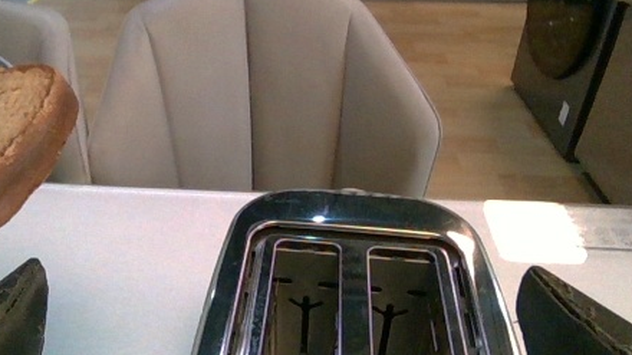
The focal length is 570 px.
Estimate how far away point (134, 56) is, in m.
0.82
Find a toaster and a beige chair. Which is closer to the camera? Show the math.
Toaster: at (349, 349), depth: about 26.7 cm
Beige chair: at (263, 84), depth: about 88.1 cm
Depths: 26.7 < 88.1
Closer: toaster
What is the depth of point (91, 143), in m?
0.78
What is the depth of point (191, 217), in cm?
67.0
